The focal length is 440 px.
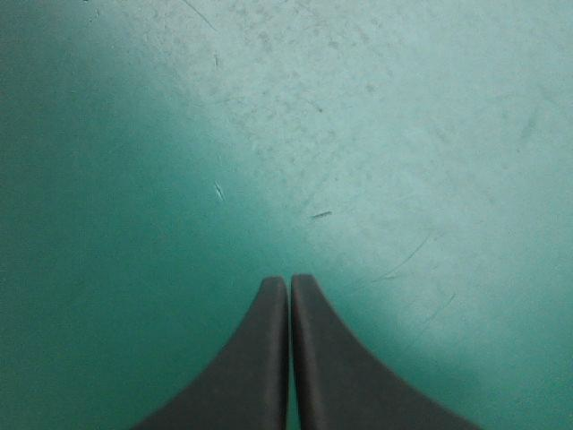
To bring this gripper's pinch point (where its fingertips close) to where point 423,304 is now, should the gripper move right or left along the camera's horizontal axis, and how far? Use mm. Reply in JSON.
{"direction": "right", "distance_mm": 58}

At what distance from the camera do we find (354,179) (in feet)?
0.671

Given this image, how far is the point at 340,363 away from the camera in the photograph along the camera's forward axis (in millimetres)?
76

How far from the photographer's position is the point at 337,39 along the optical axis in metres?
0.221

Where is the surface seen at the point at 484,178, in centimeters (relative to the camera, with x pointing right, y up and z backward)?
(8.8, 0.6, -19.5)

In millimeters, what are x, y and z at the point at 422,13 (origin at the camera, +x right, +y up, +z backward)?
(67, 87, -217)

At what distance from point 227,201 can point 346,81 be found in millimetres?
81

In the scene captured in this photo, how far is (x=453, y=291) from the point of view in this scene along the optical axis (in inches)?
7.39

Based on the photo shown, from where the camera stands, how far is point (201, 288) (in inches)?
8.07

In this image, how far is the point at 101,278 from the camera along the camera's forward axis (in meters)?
0.214

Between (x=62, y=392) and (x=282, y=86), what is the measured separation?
17.7cm

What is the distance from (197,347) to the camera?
200mm

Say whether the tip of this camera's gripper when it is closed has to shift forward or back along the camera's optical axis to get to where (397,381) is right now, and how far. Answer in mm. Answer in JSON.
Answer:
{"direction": "back", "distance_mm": 50}

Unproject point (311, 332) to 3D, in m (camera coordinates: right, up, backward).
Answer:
(0.005, -0.027, -0.087)

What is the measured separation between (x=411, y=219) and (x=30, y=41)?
8.89 inches

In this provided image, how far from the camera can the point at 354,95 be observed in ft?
0.700

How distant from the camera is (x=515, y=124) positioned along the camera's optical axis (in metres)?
0.198

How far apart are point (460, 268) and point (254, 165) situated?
0.103 meters

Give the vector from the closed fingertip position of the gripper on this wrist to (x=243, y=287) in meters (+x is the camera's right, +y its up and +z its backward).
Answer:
(-0.020, -0.011, -0.082)

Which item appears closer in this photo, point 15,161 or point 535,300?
point 535,300

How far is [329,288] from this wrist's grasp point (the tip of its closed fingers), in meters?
0.079

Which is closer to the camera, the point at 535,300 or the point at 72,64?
the point at 535,300

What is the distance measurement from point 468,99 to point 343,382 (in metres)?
0.170

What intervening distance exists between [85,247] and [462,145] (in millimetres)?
185
